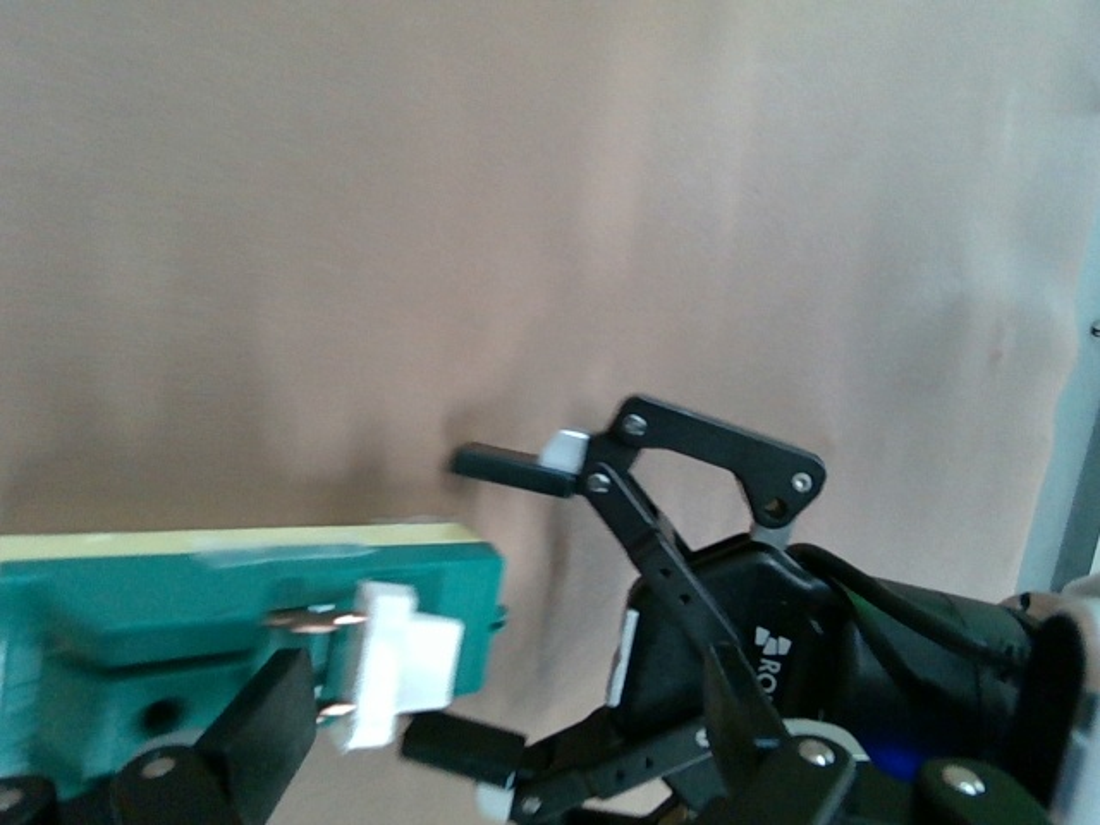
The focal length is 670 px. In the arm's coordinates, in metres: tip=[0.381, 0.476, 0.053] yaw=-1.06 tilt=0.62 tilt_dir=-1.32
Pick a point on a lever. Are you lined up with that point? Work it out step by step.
Lever: pixel (399, 667)
Where the gripper would land if lowered straight down: (455, 605)
Error right in the picture ≈ -0.022 m
Error up in the picture ≈ -0.004 m
Picture right, in the arm's axes = (cos(yaw), sin(yaw)) = (cos(-1.06), sin(-1.06)) = (0.489, -0.872)
Picture up, in the arm's axes = (-sin(yaw), cos(yaw)) = (0.872, 0.489)
Move = error right × picture right + error up × picture up = -0.022 × (0.489, -0.872) + (-0.004) × (0.872, 0.489) = (-0.014, 0.017) m
Goal = tip + move = (0.381, 0.476) + (-0.014, 0.017) = (0.367, 0.493) m
Distance to move = √((-0.014)² + 0.017²) = 0.022 m
Lined up (within 0.02 m)? 0.022 ≥ 0.02, so no
